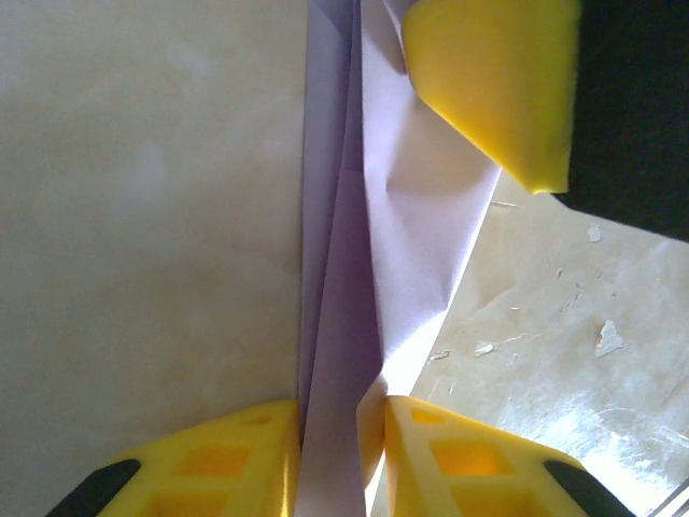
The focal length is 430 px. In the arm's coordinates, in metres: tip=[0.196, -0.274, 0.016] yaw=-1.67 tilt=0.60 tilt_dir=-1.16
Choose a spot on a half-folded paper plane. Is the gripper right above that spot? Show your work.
Half-folded paper plane: pixel (404, 215)
Spot straight below the gripper: (340, 415)
Offset right in the image ≈ 0.016 m
Offset up in the image ≈ 0.044 m
Image right, in the arm's axes = (cos(yaw), sin(yaw)) = (cos(-1.67), sin(-1.67)) = (-0.099, -0.995)
Image up, in the arm's axes = (-sin(yaw), cos(yaw)) = (0.995, -0.099)
Move = offset right · image right + offset up · image up = 0.016 · (-0.099, -0.995) + 0.044 · (0.995, -0.099) = (0.042, -0.020) m
Target = tip + move = (0.196, -0.274) + (0.042, -0.020) = (0.238, -0.294) m
Length of the move = √(0.042² + (-0.020)²) = 0.047 m
Lined up (within 0.02 m)? 0.047 ≥ 0.02, so no
